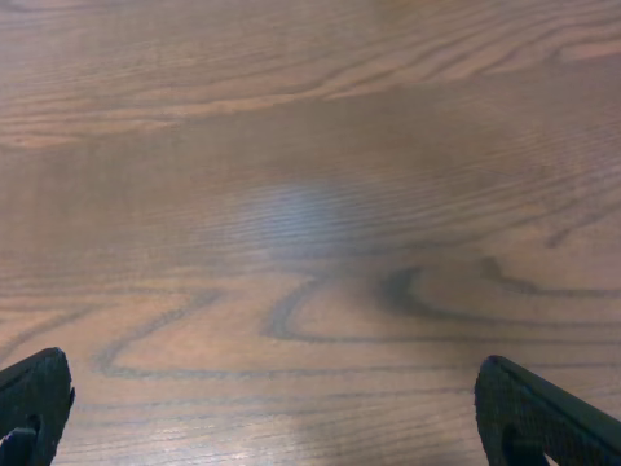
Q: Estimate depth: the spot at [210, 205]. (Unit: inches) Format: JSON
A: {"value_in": 14.5}
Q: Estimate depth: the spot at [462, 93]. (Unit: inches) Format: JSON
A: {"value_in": 15.9}
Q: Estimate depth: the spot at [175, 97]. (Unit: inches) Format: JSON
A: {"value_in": 16.5}
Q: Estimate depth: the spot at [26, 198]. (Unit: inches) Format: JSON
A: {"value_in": 14.9}
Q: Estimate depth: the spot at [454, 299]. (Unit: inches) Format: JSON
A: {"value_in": 12.9}
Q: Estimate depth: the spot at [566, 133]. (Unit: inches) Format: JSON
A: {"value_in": 15.0}
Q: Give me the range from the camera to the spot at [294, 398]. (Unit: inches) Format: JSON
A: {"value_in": 11.9}
